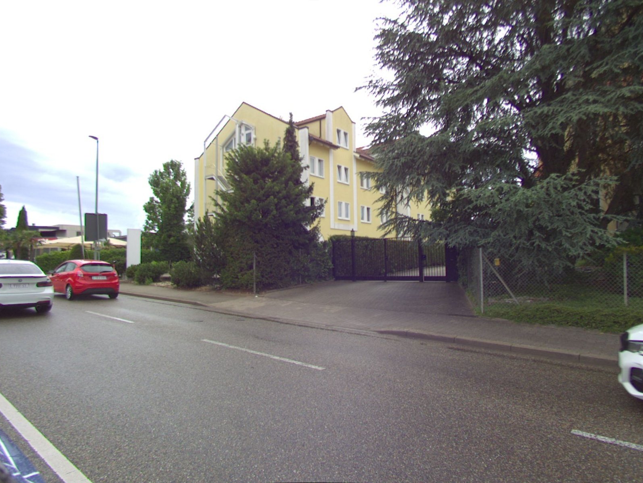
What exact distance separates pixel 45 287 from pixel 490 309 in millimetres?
10568

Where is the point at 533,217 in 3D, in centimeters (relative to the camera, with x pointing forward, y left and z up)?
(871, -458, 50)

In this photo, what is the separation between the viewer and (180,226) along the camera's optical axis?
42427mm

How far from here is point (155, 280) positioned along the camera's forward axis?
70.0ft

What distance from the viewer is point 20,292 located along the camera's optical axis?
9077mm

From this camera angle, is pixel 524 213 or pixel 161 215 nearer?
pixel 524 213

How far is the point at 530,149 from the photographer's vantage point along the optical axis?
8844mm

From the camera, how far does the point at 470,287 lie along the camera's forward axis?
12496 mm

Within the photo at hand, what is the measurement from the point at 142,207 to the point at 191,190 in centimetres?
574

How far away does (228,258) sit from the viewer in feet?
51.4

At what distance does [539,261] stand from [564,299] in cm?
150

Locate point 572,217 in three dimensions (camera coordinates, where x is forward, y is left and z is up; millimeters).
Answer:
(8567, -5306, 504)

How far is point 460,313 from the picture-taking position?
33.1 feet

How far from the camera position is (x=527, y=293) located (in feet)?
36.2

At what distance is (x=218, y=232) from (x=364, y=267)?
27.1 ft

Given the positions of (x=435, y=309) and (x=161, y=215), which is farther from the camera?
(x=161, y=215)

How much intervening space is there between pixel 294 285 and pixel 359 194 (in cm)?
2217

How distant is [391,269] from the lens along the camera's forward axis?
76.2 feet

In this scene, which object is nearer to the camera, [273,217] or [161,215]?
[273,217]

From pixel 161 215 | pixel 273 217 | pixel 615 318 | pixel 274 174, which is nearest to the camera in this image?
pixel 615 318

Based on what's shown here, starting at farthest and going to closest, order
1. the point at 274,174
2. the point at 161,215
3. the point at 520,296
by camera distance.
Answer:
1. the point at 161,215
2. the point at 274,174
3. the point at 520,296

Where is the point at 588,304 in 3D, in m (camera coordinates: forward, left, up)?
(8.66, -5.71, -1.31)

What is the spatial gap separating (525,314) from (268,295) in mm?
8853
